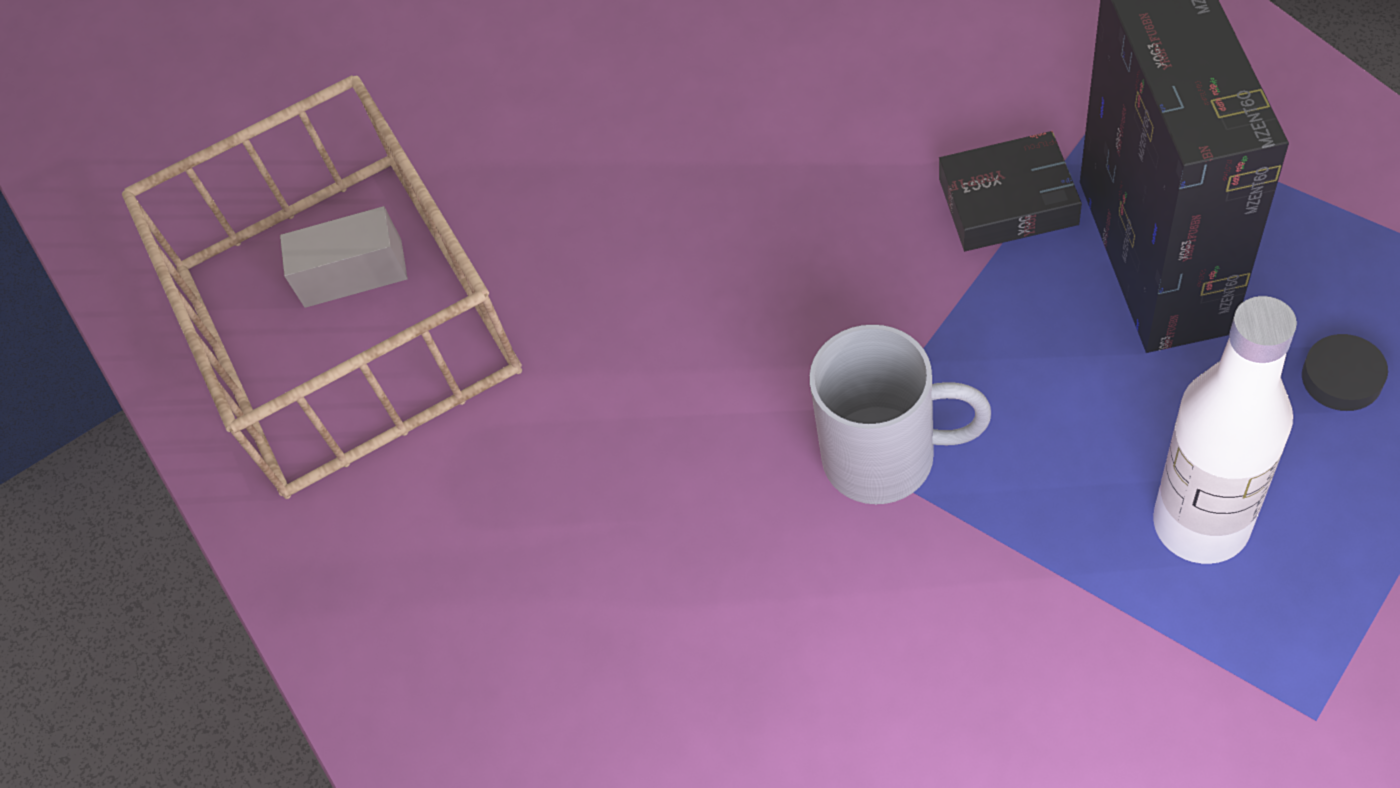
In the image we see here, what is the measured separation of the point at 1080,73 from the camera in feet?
3.858

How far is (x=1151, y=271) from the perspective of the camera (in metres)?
0.984

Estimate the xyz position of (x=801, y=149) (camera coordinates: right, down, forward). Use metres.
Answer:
(0.078, -0.188, 1.176)

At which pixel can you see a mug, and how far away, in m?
[877, 393], 1.029 m

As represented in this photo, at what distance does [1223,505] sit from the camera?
890 mm

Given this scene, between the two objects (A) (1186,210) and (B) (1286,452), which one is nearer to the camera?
(A) (1186,210)

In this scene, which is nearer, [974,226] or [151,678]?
[974,226]

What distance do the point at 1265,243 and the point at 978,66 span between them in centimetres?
26.3

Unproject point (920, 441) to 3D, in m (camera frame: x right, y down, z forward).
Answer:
(0.139, 0.030, 0.965)

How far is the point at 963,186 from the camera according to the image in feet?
3.614

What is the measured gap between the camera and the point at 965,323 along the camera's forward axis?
1074 mm

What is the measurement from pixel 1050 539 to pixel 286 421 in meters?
0.547

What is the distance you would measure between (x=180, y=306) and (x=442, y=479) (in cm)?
21.5

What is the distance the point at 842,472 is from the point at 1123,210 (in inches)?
10.18

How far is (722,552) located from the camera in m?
1.011

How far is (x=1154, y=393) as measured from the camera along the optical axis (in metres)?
1.025

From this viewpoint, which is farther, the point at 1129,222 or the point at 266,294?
the point at 266,294

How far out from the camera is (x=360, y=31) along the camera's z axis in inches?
51.59
